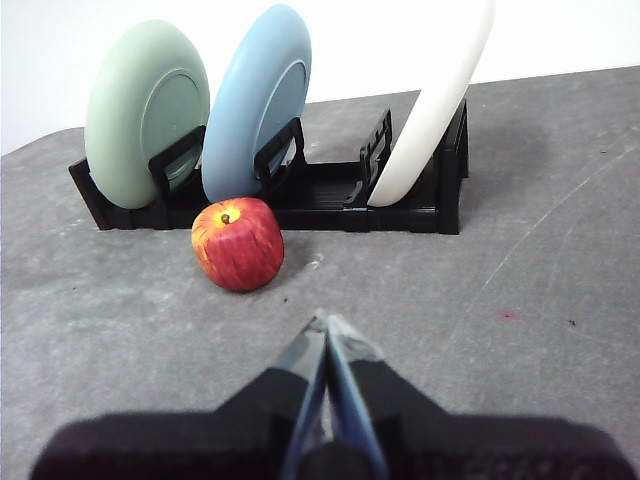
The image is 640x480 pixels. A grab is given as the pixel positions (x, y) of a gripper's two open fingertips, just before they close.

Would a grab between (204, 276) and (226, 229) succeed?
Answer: No

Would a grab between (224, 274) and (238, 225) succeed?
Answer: No

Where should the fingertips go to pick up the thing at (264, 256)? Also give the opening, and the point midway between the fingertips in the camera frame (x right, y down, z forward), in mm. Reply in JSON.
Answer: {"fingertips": [[191, 269], [287, 227]], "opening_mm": 81, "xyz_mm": [-69, 7, 356]}

